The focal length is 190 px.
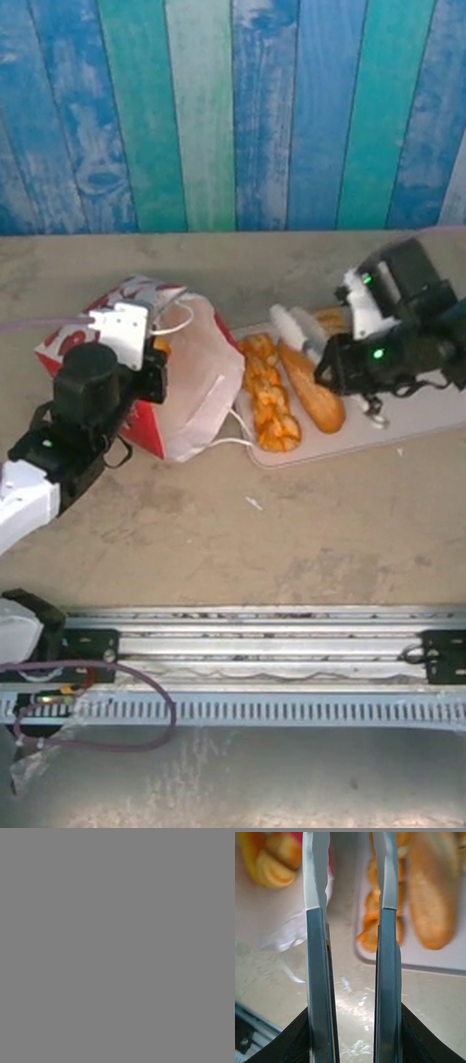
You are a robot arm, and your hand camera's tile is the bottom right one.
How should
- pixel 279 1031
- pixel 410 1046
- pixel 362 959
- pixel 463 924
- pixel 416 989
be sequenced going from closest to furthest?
1. pixel 410 1046
2. pixel 463 924
3. pixel 416 989
4. pixel 362 959
5. pixel 279 1031

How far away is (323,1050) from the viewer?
7.2 centimetres

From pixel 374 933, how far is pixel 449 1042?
206mm

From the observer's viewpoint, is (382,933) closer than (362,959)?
Yes

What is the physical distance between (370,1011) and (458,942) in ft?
0.604

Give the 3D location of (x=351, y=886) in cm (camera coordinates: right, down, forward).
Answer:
(0.1, -11.3, 35.4)

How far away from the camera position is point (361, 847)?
0.340 meters

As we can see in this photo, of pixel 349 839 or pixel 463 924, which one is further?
pixel 349 839

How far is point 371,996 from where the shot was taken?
13.35 inches

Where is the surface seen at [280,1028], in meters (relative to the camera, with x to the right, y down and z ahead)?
(-0.153, 0.178, 0.420)

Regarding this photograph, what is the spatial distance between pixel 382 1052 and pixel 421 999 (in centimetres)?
25.9

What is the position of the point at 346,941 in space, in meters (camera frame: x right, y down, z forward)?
(-0.008, -0.011, 0.358)

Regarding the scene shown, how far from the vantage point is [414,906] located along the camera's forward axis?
0.268m

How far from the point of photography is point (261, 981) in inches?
17.32

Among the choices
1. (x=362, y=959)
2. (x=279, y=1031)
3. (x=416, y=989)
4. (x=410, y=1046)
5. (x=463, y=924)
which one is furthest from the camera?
(x=279, y=1031)

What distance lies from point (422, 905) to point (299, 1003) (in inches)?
11.96

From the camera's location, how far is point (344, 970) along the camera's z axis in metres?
0.359

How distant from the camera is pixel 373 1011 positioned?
33.8 cm

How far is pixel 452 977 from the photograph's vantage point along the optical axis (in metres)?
0.289

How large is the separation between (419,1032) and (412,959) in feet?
0.849

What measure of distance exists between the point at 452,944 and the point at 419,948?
0.049 metres

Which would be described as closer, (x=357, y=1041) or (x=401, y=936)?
(x=401, y=936)

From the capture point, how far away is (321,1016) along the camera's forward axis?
7.5 cm
